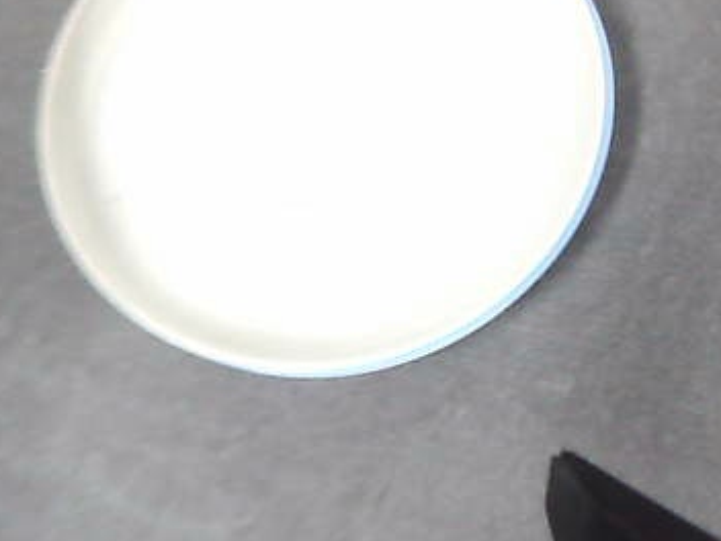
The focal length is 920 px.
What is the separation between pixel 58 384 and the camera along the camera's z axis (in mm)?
348

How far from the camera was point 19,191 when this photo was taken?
1.232 feet

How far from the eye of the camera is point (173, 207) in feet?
1.158

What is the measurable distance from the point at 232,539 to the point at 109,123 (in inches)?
6.77

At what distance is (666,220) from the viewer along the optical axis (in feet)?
1.095

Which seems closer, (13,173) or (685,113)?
(685,113)

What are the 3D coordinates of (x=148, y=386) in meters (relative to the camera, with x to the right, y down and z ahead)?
(-0.080, 0.044, 0.343)

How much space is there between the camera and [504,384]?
1.065 feet

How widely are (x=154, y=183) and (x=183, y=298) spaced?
52 mm

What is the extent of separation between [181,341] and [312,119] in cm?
10.3

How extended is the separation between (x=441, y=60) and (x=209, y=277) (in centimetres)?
12.2

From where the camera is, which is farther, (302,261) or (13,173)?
(13,173)

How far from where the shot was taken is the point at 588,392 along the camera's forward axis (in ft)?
1.047

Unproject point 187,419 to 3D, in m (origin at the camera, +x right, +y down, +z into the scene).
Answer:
(-0.064, 0.055, 0.337)

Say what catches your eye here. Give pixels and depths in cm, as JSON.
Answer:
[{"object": "white plate", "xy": [328, 109], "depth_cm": 36.0}, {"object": "blue plate", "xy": [597, 134], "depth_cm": 32.4}]

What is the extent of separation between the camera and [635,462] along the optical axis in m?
0.310

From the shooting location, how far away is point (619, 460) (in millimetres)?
311
